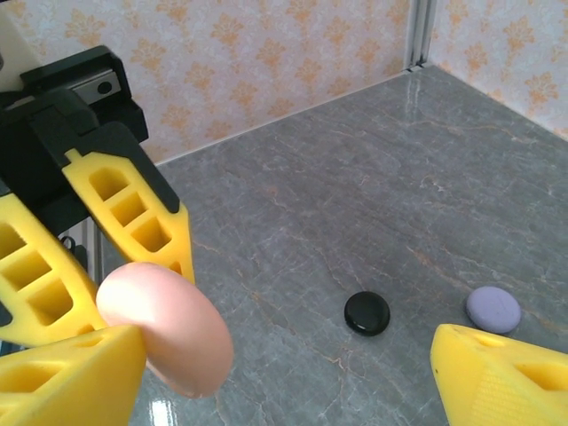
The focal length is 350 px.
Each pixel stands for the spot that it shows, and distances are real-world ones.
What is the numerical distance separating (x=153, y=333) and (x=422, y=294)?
1.191 feet

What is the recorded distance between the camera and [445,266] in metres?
0.414

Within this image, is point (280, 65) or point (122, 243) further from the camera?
point (280, 65)

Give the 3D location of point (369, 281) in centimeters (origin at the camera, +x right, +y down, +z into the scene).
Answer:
(9.8, 8.6, 41.6)

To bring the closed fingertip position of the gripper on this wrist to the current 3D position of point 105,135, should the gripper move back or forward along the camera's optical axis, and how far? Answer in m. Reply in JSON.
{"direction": "forward", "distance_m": 0.028}

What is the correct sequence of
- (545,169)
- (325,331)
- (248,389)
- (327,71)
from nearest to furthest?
(248,389) → (325,331) → (545,169) → (327,71)

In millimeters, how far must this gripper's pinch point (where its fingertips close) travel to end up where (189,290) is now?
32

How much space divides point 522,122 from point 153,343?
2.157 ft

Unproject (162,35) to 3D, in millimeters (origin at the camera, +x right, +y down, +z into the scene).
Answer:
(-209, -291, 576)

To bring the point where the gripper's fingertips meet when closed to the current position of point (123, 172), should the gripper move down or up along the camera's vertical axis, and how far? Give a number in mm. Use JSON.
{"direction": "up", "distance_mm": 48}

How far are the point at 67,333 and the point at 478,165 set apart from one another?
21.72 inches

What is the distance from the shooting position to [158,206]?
0.122 meters

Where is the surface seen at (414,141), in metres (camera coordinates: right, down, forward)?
(0.211, -0.113, 0.572)

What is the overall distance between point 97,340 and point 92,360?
0.011 metres

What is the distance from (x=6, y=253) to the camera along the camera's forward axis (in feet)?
0.355

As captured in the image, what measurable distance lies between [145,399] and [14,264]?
0.329 meters

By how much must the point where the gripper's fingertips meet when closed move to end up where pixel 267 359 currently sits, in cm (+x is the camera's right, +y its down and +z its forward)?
(-2.2, 12.6, 27.9)

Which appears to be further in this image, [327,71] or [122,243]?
[327,71]

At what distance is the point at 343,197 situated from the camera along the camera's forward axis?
1.686 feet

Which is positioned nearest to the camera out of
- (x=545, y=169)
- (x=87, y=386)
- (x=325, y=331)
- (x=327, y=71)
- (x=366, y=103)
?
(x=87, y=386)

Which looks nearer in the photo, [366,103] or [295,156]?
[295,156]

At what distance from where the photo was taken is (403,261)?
42.7 centimetres

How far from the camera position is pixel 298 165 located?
1.890 ft

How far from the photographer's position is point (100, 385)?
0.239ft

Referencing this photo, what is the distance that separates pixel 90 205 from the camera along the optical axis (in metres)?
0.114

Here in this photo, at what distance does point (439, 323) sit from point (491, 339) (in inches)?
12.84

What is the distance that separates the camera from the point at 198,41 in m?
0.602
